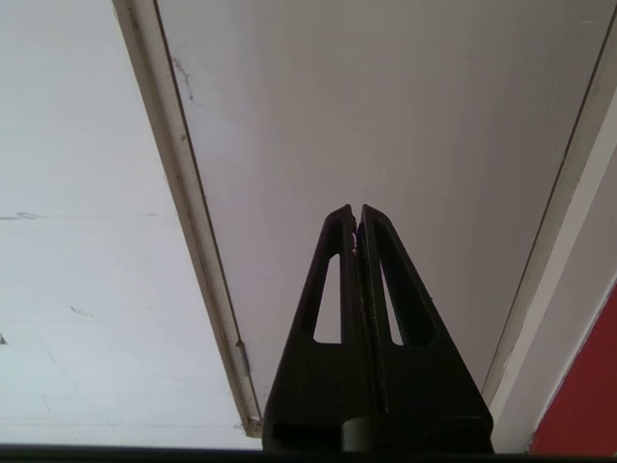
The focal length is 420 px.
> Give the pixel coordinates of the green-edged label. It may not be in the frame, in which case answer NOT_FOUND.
NOT_FOUND
> Where in the image do you see a white door, and how far from the camera (in cm)? It may not be in the frame, in which case answer NOT_FOUND.
382,129, 54 cm
